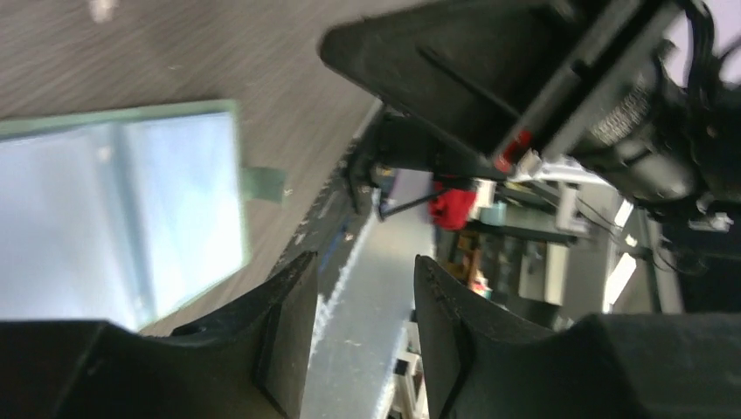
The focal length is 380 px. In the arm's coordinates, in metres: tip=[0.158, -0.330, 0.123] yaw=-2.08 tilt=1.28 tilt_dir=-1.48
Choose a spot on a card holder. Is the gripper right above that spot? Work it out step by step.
Card holder: pixel (122, 210)
Where the gripper would land: (162, 226)
Offset right in the picture ≈ -0.018 m
Offset up in the picture ≈ 0.014 m
Picture right, in the arm's axes = (cos(yaw), sin(yaw)) = (cos(-2.08), sin(-2.08)) = (-0.487, -0.873)
Picture up, in the arm's axes = (-sin(yaw), cos(yaw)) = (0.873, -0.487)
Move = offset right · picture right + offset up · picture up = -0.018 · (-0.487, -0.873) + 0.014 · (0.873, -0.487) = (0.021, 0.009) m
New position = tip + move = (0.158, -0.330) + (0.021, 0.009) = (0.179, -0.321) m
Distance to move = √(0.021² + 0.009²) = 0.023 m
Lined up (within 0.02 m)? 0.023 ≥ 0.02, so no
